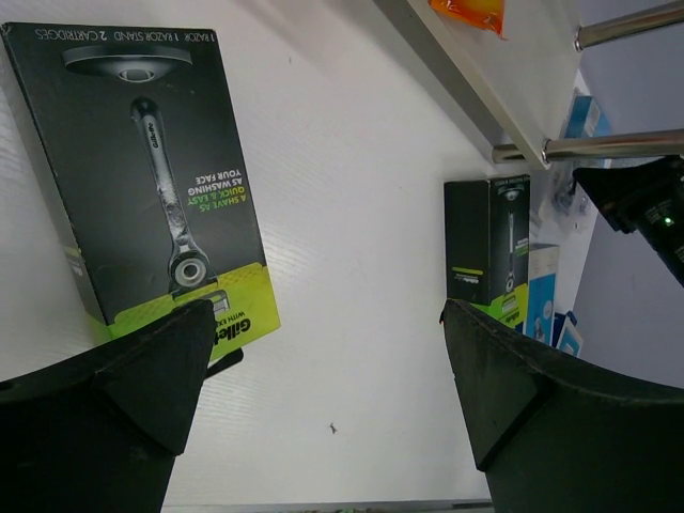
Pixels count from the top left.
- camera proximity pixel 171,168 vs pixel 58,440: Pixel 58,440
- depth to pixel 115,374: 8.7 cm
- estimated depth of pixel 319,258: 36.0 cm
